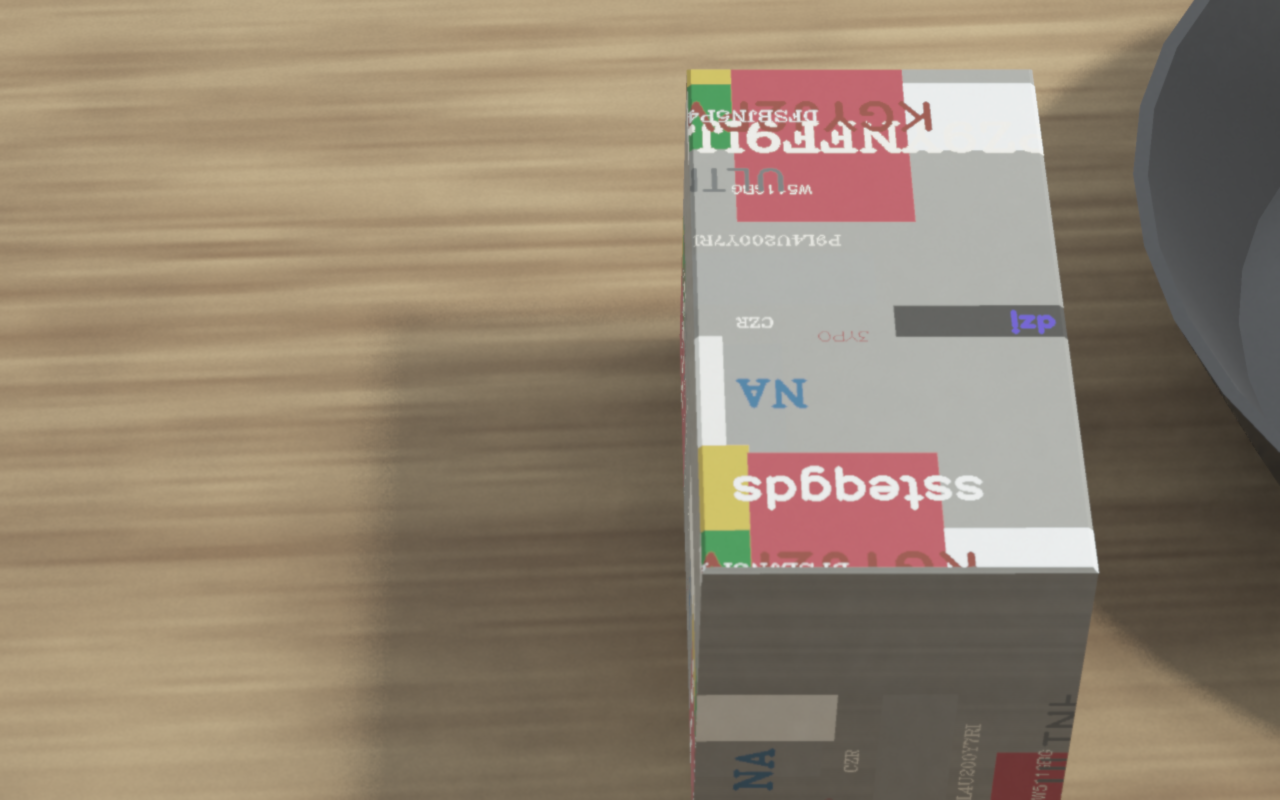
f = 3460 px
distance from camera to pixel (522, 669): 67.2 cm
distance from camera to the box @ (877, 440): 61.1 cm
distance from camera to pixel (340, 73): 79.0 cm
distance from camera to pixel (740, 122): 66.7 cm
